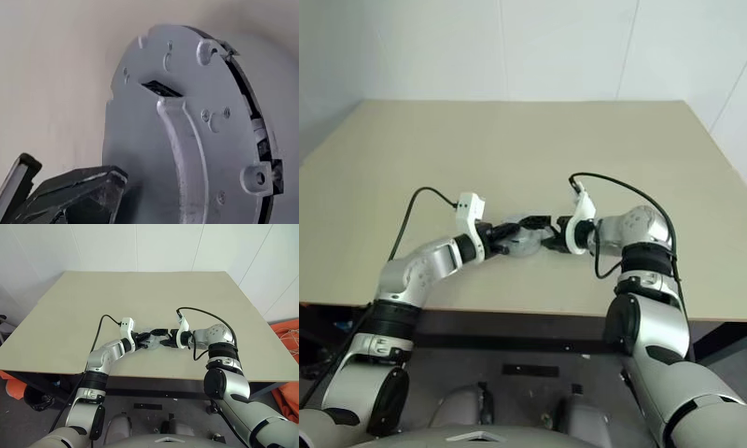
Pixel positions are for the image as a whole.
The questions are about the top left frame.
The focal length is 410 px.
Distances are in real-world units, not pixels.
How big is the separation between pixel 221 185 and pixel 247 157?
0.011 m

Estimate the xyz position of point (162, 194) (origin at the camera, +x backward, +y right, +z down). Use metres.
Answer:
(-0.113, 0.004, 0.023)

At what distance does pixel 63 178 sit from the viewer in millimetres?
136

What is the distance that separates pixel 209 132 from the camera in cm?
9.8

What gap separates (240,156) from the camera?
8.9cm

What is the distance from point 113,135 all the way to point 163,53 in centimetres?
3.9

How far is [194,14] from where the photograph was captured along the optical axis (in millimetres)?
164

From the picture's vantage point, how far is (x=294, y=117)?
94mm

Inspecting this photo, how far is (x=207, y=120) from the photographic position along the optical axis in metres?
0.099

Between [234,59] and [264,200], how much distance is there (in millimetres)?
33

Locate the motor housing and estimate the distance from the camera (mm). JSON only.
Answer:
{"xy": [295, 173], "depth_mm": 89}

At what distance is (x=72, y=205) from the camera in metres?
0.114

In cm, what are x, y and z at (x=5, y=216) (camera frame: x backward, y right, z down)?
(-17.6, -6.4, 4.6)

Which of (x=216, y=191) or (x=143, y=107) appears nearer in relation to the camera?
(x=216, y=191)

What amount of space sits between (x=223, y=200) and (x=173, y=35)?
0.151 feet

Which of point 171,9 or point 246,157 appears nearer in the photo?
point 246,157

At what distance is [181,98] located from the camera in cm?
10.7
